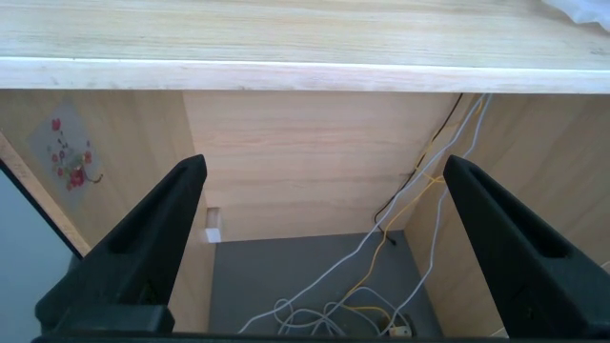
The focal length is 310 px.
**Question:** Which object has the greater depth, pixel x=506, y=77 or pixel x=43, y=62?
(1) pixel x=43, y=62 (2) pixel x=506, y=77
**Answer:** 2

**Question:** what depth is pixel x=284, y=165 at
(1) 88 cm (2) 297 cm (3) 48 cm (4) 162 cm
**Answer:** 1

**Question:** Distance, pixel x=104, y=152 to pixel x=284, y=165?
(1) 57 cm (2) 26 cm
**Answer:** 1

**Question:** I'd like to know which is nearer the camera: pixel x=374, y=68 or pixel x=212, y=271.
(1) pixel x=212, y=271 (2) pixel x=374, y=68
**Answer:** 2

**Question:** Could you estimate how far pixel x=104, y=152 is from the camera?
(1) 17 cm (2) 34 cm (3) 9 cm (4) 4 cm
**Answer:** 2

